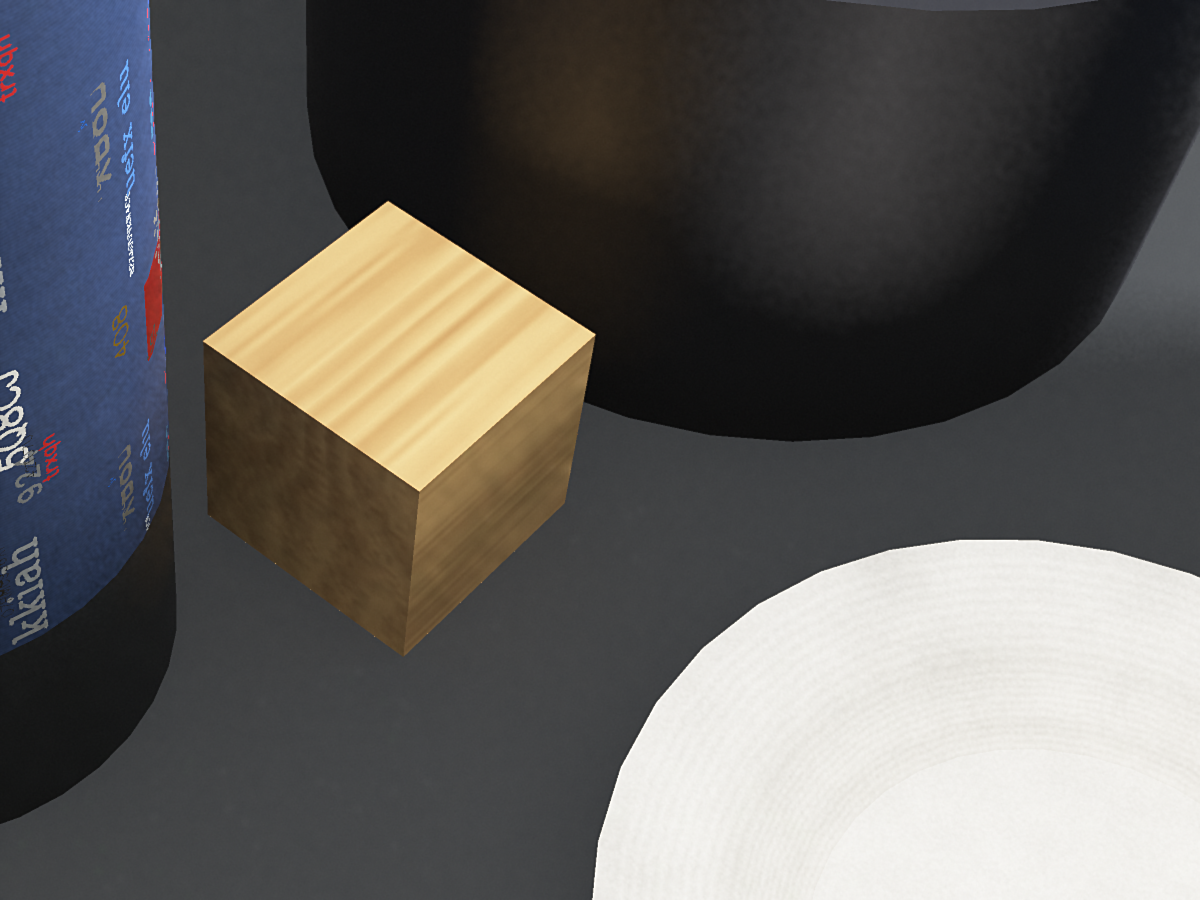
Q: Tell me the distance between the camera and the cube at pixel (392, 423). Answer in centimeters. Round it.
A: 30
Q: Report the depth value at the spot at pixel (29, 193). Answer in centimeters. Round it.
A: 21
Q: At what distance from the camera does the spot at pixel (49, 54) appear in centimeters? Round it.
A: 21
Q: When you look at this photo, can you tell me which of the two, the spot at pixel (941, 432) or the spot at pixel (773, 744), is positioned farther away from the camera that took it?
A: spot at pixel (941, 432)
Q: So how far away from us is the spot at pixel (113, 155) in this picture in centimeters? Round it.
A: 23
